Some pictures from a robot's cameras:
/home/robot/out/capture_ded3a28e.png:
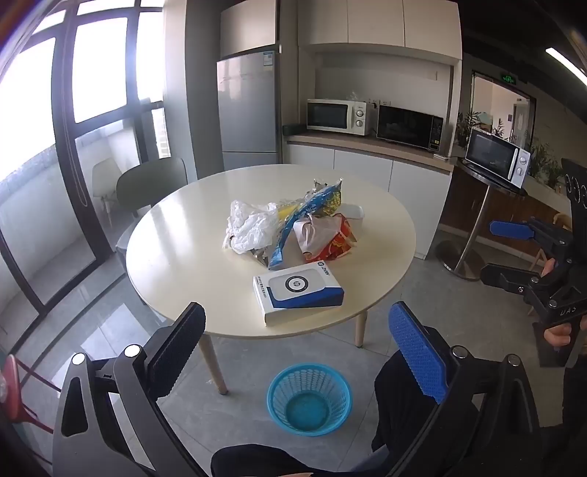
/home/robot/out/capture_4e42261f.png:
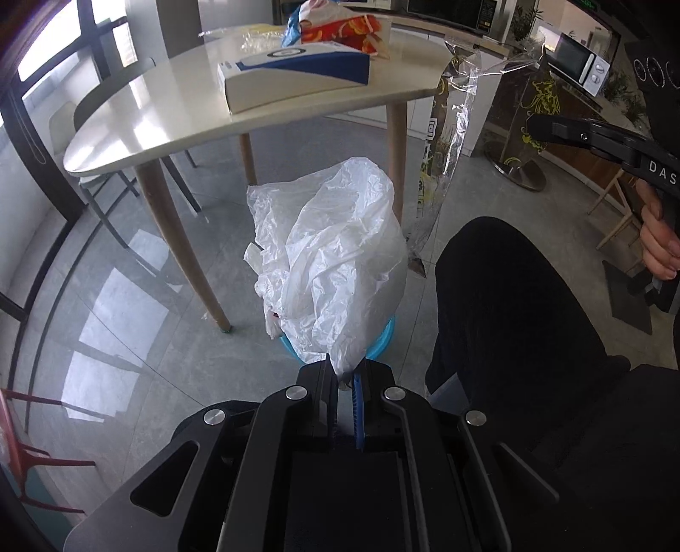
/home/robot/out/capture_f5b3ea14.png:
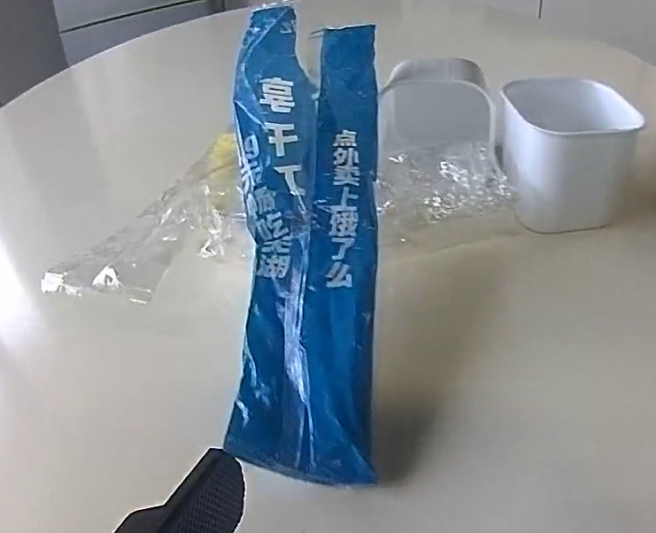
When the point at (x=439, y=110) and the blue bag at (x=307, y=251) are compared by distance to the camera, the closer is the blue bag at (x=307, y=251).
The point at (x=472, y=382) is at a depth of 19.4 cm.
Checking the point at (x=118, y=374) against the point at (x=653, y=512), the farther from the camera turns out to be the point at (x=118, y=374).
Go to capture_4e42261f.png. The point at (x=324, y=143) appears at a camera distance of 125.2 cm.
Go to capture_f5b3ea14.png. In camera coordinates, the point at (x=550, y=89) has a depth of 25.0 cm.
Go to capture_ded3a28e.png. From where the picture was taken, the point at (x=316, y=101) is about 138.8 cm away.
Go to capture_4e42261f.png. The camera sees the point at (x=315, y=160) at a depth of 118.1 cm.
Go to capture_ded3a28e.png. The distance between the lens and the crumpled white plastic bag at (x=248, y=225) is 39.3 cm.
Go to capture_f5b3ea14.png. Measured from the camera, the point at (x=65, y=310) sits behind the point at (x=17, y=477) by 7.2 cm.
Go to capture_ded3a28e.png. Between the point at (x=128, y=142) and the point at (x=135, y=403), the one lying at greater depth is the point at (x=128, y=142).
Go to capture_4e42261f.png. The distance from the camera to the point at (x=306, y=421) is 6.8 cm.
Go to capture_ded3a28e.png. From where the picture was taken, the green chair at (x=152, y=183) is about 112.5 cm away.
